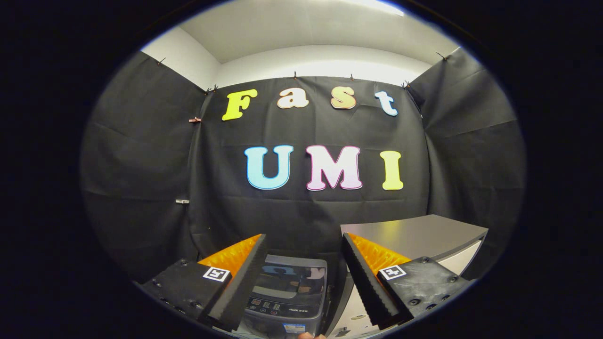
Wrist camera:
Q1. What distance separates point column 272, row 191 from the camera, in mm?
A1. 918 mm.

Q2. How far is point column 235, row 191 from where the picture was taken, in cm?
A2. Its depth is about 90.8 cm.

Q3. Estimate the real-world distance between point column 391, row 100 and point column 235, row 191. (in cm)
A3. That's roughly 141.3 cm.

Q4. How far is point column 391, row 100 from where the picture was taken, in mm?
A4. About 973 mm.

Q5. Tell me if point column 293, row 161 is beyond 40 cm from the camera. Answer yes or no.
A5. yes

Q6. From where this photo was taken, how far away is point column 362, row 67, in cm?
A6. 101.1 cm.

